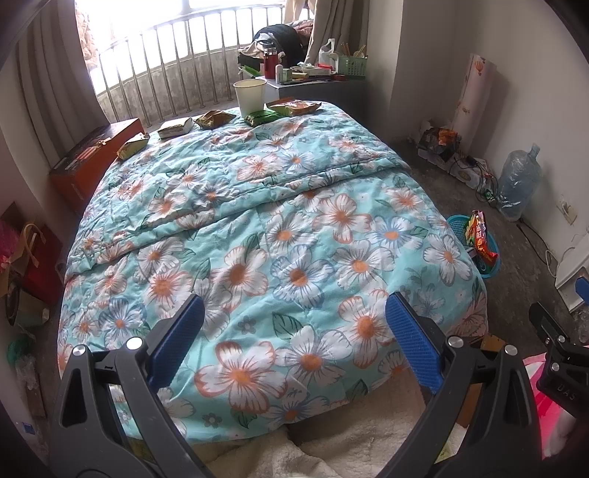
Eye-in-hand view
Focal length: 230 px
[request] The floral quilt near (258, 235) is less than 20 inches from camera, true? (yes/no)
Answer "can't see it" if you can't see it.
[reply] yes
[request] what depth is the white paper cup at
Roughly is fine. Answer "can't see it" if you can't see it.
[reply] From where the picture was taken, the white paper cup is about 16 inches away.
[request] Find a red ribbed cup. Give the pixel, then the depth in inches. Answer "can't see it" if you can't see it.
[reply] can't see it
